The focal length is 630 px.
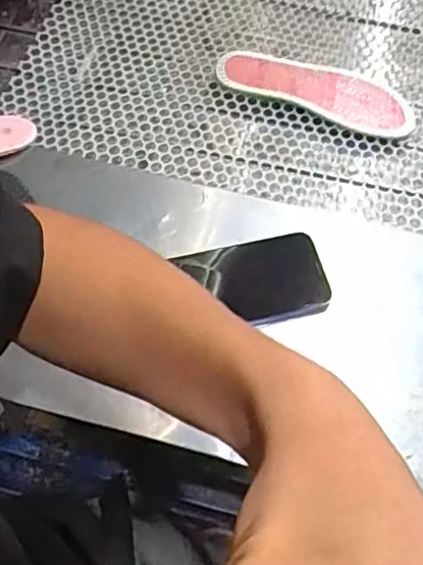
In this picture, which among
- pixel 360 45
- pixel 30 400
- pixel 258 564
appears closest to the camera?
pixel 258 564

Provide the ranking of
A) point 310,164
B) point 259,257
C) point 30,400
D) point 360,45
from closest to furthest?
point 30,400, point 259,257, point 310,164, point 360,45

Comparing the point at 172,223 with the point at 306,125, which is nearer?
the point at 172,223

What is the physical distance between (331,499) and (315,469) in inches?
0.46

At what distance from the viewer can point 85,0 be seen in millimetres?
803

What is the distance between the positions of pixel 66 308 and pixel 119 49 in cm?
57.8

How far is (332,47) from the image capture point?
30.27 inches

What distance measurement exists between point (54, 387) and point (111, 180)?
0.21 meters

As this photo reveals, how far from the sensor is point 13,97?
2.409ft

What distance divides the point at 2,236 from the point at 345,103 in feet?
1.67

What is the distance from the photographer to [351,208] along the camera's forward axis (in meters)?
0.64

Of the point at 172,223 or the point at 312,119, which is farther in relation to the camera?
the point at 312,119

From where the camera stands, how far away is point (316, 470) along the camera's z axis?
189 millimetres

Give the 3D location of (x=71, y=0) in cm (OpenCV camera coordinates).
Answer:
(-18.0, -36.3, 79.0)

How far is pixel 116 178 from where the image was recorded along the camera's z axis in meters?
0.61

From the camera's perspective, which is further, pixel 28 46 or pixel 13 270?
pixel 28 46

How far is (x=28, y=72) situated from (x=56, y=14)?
103 mm

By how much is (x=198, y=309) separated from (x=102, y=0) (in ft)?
2.25

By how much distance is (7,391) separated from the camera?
0.51 metres

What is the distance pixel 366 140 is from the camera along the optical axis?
68.7 centimetres

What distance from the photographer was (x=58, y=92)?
29.06 inches

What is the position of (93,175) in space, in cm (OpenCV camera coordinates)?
(-11.6, -10.4, 61.2)

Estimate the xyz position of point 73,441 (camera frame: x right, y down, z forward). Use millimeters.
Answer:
(-108, 123, 507)
